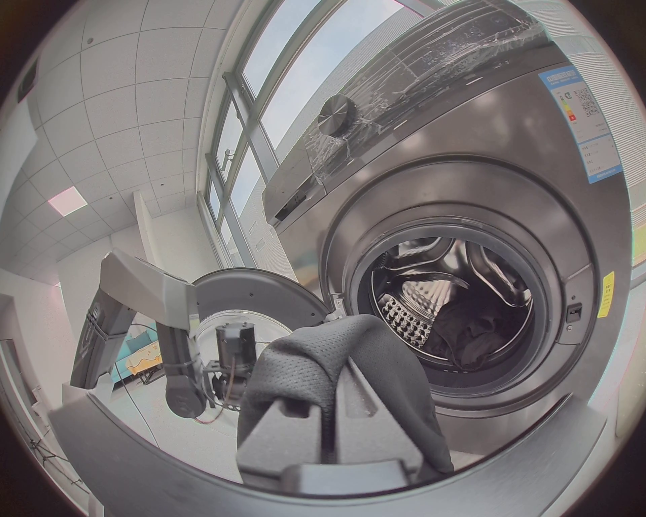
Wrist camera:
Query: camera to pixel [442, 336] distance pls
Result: 30.4 cm
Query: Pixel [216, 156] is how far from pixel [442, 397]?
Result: 348.7 cm
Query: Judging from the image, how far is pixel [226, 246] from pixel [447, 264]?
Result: 361.4 cm
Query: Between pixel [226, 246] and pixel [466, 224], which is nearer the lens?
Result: pixel [466, 224]
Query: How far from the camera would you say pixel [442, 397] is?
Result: 24.4 cm
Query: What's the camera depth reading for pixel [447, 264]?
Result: 41.9 cm
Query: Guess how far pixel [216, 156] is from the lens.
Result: 233.3 cm
